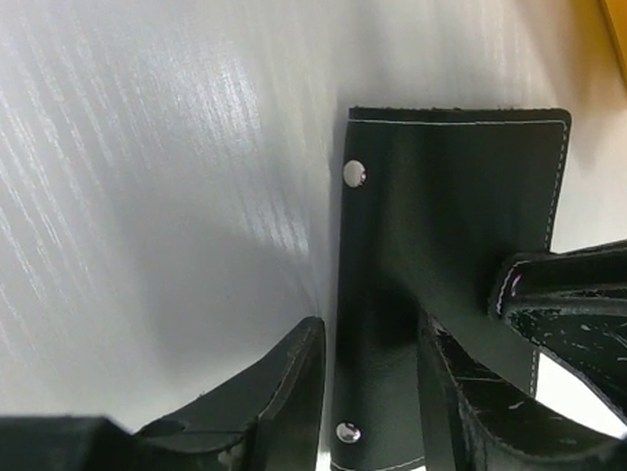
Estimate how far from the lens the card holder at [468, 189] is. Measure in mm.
Roughly 150 millimetres
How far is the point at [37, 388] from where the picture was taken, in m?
Roughly 0.122 metres
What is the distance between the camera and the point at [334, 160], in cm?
Roughly 14.3 centimetres
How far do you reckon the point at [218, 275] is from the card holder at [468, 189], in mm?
Roughly 72 millimetres
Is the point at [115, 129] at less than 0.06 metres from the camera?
No
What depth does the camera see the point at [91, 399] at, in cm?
Roughly 12.8 centimetres
